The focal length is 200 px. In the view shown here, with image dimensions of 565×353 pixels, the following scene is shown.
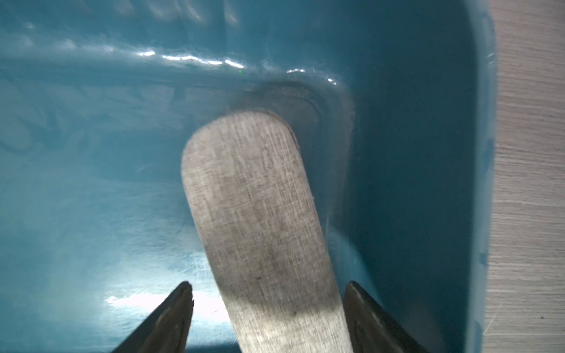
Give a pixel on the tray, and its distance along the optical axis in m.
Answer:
[428,153], 0.075 m

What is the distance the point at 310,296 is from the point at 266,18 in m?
0.113

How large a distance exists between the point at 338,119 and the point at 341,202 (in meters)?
0.047

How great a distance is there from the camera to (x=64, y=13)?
87 mm

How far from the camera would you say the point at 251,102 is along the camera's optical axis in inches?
4.52

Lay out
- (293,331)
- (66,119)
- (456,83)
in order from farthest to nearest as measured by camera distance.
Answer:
(66,119)
(293,331)
(456,83)

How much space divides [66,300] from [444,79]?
0.696 feet

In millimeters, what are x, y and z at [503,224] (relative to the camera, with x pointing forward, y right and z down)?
(145, 167, 32)

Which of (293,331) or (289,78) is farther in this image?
(289,78)

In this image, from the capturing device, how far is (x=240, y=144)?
84mm

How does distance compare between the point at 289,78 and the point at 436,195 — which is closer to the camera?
the point at 436,195

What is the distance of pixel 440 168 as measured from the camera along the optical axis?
0.232 ft

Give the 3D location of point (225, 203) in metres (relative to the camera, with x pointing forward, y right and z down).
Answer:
(0.082, -0.021, 0.010)

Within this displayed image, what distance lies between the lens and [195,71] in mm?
110

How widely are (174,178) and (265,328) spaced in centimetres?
8.7

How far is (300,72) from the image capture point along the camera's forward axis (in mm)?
111

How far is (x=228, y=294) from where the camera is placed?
0.084 metres

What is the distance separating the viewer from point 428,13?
0.211ft
